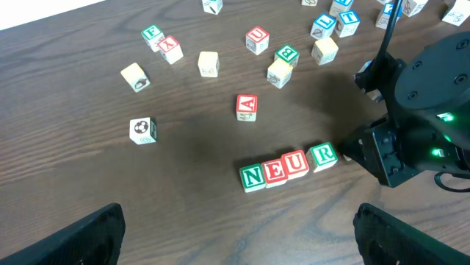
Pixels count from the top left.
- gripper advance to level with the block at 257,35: 37.0 cm
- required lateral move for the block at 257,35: right
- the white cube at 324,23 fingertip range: 42.0 cm
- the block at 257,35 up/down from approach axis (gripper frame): 4.2 cm up
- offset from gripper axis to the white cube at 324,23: 15.3 cm right / 6.1 cm up
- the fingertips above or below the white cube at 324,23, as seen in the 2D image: below
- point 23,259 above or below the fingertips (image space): below
